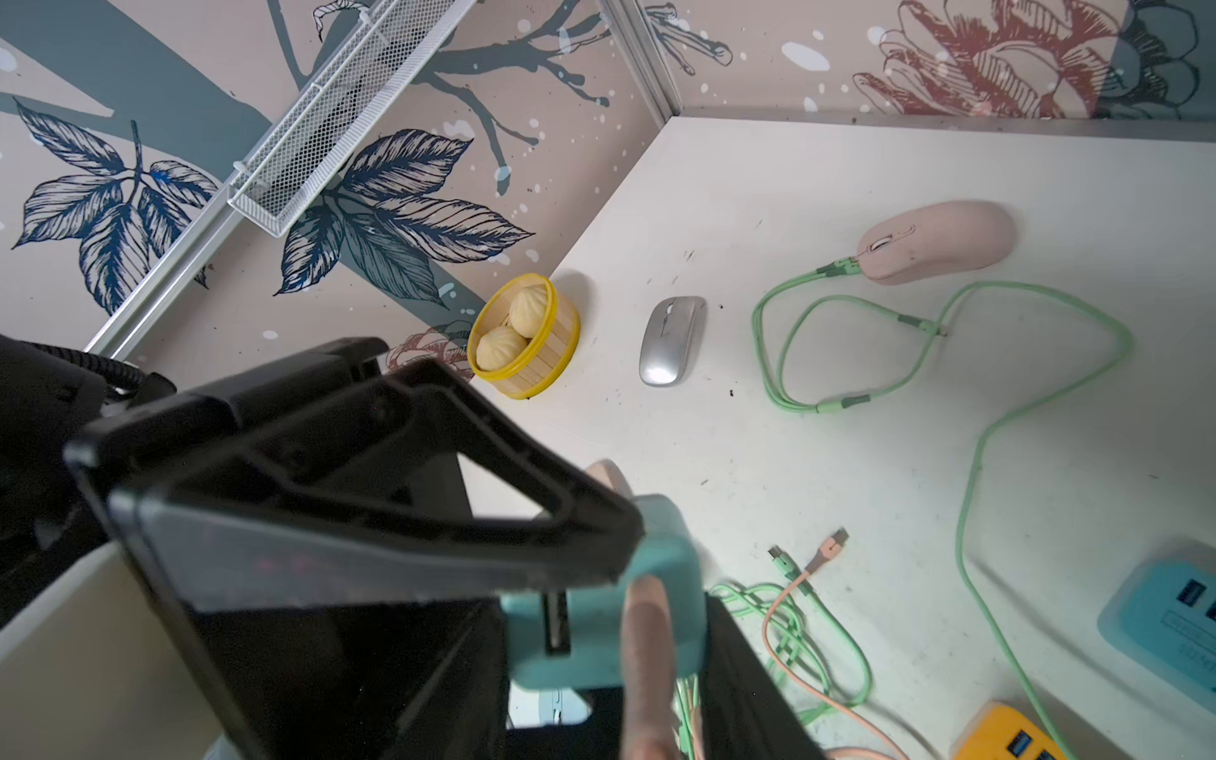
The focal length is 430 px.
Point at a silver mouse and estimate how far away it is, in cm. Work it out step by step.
Location: (672, 337)
Edge pixels: (654, 387), (684, 296)
Span in pixels = √((684 - 654)² + (387 - 296)²) = 96 px
Physical span ≈ 10.9 cm
Distance from the camera = focal length · physical span / span in pixels = 430 · 10.9 / 96 = 48.8 cm
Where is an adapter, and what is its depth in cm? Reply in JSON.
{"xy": [593, 612], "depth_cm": 8.2}
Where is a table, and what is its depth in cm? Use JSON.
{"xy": [856, 163], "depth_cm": 47.8}
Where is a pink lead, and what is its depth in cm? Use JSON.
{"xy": [829, 549], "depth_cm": 32.8}
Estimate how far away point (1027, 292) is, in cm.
33.5
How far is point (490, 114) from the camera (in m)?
0.629
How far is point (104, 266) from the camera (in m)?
0.474
